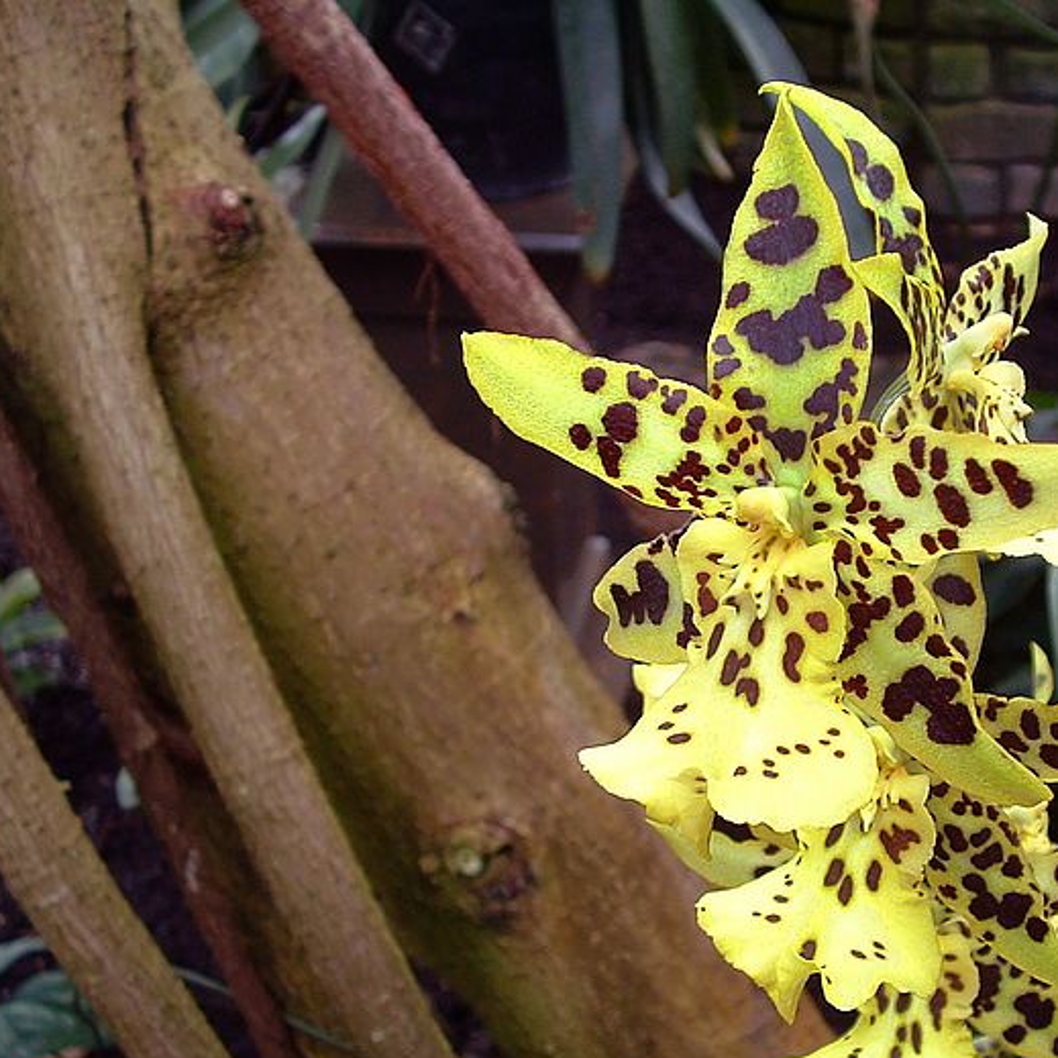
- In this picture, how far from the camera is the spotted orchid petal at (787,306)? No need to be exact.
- 31 cm
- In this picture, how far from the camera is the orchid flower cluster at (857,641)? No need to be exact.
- 32 cm
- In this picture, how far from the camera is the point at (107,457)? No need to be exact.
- 47 cm
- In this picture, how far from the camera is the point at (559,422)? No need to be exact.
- 31 cm
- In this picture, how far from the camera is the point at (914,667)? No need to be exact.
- 32 cm
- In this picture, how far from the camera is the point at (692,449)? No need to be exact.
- 32 cm
